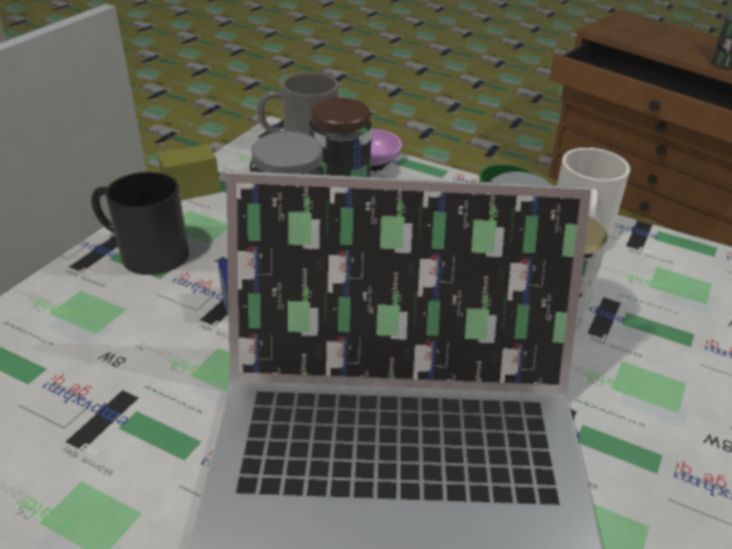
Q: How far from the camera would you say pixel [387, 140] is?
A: I'd estimate 1064 mm.
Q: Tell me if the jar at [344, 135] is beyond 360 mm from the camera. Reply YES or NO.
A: YES.
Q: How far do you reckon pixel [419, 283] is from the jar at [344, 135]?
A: The distance is about 318 mm.
